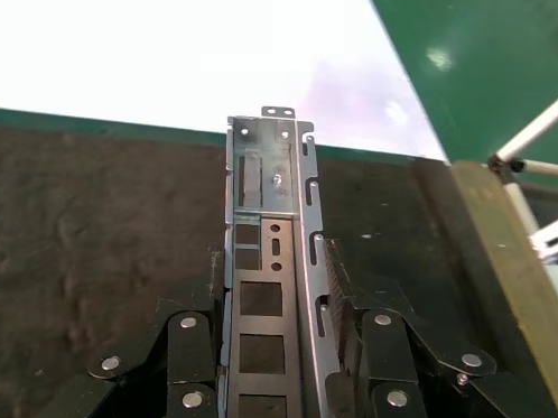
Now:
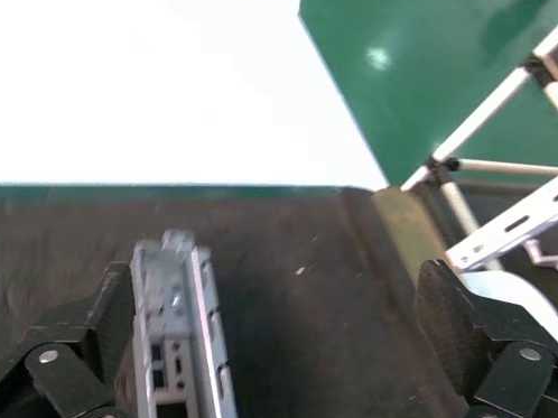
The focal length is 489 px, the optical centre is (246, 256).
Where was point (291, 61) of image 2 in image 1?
[360, 34]
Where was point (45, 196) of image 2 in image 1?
[105, 131]
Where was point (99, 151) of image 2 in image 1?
[159, 105]
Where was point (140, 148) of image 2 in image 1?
[201, 106]
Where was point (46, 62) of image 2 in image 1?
[112, 13]
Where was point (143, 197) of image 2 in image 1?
[206, 144]
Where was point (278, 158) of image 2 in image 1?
[341, 131]
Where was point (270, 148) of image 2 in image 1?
[333, 120]
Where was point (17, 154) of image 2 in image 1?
[77, 99]
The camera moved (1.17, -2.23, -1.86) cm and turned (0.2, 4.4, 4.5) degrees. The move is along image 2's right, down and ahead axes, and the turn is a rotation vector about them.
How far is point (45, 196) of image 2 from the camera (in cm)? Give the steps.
Match in image 1: (105, 131)
Lens distortion: small
Without the rotation = (105, 131) rotated by (-0.2, -4.4, -4.5) degrees = (54, 143)
Disparity in y = 143 - 196 = -53 px
Pixels from centre = 143 - 256 = -113 px
Depth = (focal length * move down - pixels from centre * move ahead) / disparity = (489 * (-2.23) - (-113) * (-1.86)) / (-53) = (-1090.47 - 210.18) / (-53) = -1300.65 / (-53) = 24.5 cm
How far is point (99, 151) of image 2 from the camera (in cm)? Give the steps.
Match in image 1: (159, 105)
Lens distortion: small
Without the rotation = (159, 105) rotated by (-0.2, -4.4, -4.5) degrees = (108, 113)
Disparity in y = 113 - 151 = -38 px
Pixels from centre = 113 - 256 = -143 px
Depth = (focal length * move down - pixels from centre * move ahead) / disparity = (489 * (-2.23) - (-143) * (-1.86)) / (-38) = (-1090.47 - 265.98) / (-38) = -1356.45 / (-38) = 35.7 cm
